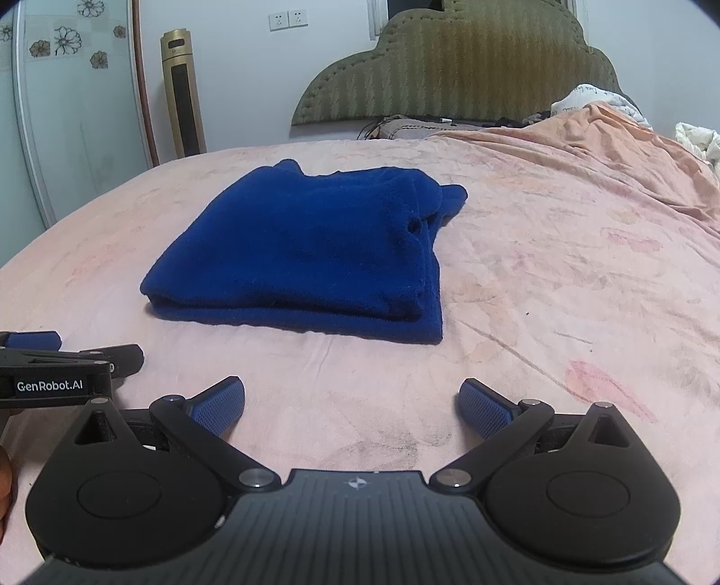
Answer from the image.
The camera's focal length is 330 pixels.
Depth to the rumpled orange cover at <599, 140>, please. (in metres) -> Maybe 0.533 m.
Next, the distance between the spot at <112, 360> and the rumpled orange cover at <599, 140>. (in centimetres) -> About 86.8 cm apart.
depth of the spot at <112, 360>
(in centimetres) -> I'd estimate 15.3 cm.
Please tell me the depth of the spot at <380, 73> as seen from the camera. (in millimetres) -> Roughly 1239 mm.
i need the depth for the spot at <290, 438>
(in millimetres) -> Roughly 136 mm.
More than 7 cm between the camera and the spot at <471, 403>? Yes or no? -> Yes
